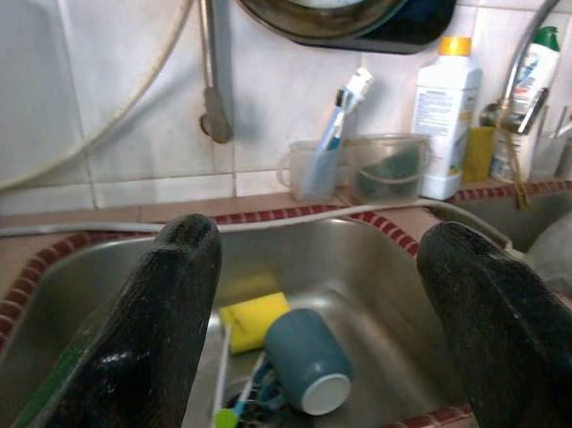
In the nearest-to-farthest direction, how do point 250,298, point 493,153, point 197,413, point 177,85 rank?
point 197,413
point 177,85
point 250,298
point 493,153

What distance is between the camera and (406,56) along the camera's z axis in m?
0.58

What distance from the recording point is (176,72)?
49.1cm

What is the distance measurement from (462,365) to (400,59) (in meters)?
0.58

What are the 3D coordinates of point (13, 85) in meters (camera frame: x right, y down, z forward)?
(-0.314, -0.149, 0.447)

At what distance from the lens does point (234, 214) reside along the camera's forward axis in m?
0.53

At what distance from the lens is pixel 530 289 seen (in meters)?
0.07

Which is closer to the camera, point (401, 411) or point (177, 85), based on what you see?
point (401, 411)

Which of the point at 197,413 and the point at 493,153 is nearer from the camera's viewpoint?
the point at 197,413

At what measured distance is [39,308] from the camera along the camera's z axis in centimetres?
37.2

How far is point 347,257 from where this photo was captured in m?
0.54

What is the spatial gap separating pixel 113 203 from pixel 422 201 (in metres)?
0.43

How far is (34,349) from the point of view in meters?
0.34

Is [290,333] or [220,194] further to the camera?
[220,194]

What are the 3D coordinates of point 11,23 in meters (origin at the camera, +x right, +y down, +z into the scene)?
(-0.302, -0.210, 0.427)

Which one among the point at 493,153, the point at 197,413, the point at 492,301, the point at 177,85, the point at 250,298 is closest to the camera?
the point at 492,301

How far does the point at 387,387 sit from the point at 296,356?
0.12 meters

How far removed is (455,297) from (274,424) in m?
0.39

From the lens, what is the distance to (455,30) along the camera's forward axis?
58.6 cm

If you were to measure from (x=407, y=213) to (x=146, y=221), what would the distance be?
349 millimetres

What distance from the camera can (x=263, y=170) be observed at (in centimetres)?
58.2

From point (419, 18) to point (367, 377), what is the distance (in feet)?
1.55

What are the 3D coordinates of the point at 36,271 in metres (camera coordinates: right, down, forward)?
(-0.252, 0.058, 0.393)
